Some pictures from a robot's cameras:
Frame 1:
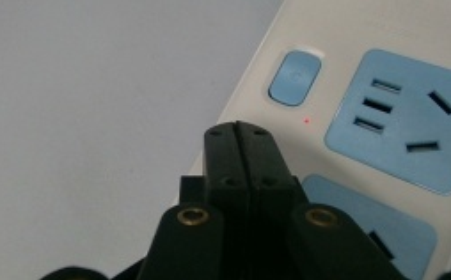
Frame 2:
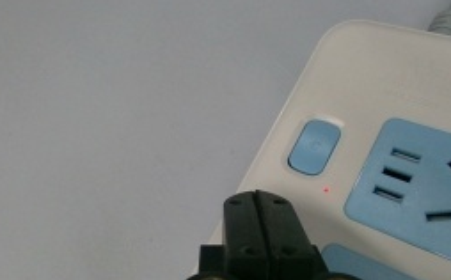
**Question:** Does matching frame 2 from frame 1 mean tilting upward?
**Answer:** yes

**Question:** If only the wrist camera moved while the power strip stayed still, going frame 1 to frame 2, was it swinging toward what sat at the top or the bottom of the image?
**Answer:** the top

